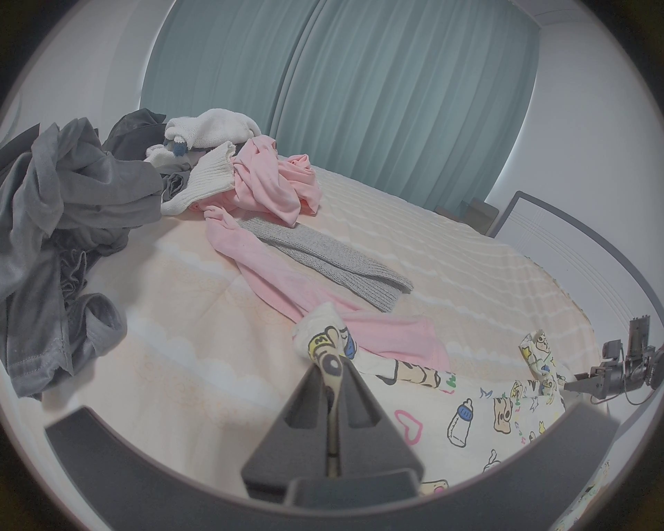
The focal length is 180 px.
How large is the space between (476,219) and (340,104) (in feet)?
4.238

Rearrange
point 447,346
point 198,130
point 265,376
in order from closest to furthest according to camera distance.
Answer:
point 265,376 → point 447,346 → point 198,130

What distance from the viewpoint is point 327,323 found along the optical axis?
8.3 cm

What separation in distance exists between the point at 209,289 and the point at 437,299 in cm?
26.9

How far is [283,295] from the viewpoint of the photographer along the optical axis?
13.8cm

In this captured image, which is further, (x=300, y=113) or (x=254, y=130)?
(x=300, y=113)

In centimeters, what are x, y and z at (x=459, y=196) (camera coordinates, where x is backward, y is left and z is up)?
(-124.1, -107.6, 57.6)

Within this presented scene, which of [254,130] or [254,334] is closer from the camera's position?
[254,334]

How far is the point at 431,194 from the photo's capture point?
49.27 inches

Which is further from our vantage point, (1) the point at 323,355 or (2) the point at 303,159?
(2) the point at 303,159

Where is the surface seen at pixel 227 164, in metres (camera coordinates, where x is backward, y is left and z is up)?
(-0.184, 0.128, 0.125)

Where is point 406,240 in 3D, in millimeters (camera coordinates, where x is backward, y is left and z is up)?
(-379, -167, 55)

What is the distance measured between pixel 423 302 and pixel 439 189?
1.416 m

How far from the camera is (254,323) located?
0.397 ft

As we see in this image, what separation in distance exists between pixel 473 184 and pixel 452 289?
4.900ft

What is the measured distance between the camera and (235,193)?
194mm

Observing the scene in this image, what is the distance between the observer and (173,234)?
16.1 centimetres

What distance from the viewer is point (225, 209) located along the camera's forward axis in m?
0.206

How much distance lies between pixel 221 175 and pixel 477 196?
1774 millimetres

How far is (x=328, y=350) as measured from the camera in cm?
7.0

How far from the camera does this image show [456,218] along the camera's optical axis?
47.56 inches

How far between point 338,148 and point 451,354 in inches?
51.01

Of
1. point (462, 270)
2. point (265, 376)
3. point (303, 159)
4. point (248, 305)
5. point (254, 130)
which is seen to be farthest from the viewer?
point (462, 270)
